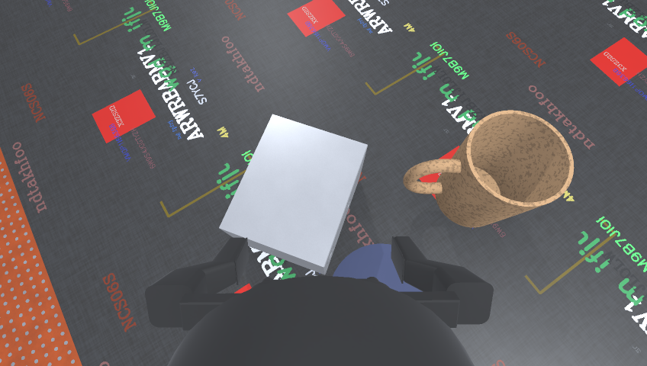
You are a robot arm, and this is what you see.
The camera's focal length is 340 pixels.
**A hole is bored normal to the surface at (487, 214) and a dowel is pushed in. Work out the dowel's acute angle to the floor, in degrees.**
3

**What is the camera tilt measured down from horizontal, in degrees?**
71

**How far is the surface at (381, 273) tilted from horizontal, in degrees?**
0

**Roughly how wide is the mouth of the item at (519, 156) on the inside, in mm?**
65

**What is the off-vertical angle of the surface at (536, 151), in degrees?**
3

